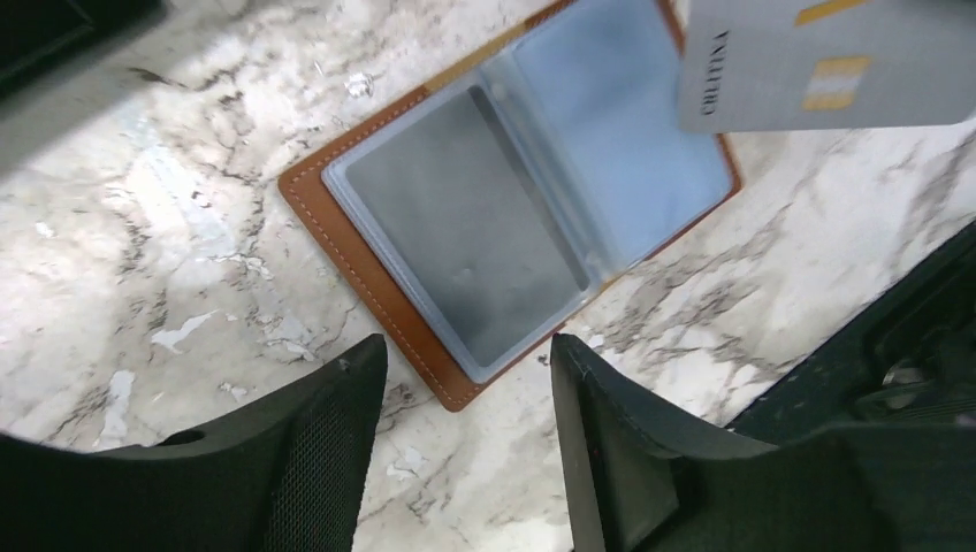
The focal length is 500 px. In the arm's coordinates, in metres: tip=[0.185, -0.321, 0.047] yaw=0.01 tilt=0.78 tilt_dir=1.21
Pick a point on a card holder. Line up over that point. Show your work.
Card holder: at (483, 230)
Going straight down, the gripper lands at: (443, 322)
Gap right in the image ≈ 0.014 m
Gap up in the image ≈ 0.032 m
Image right, in the arm's axes = (cos(yaw), sin(yaw)) = (cos(0.01), sin(0.01)) = (1.000, 0.010)
Image up, in the arm's axes = (-sin(yaw), cos(yaw)) = (-0.010, 1.000)
Move = gap right · image right + gap up · image up = 0.014 · (1.000, 0.010) + 0.032 · (-0.010, 1.000) = (0.014, 0.032) m
New position = tip + move = (0.185, -0.321) + (0.014, 0.032) = (0.199, -0.289) m
Length of the move = √(0.014² + 0.032²) = 0.035 m
Lined up before moving (within 0.02 m)? 0.035 ≥ 0.02, so no
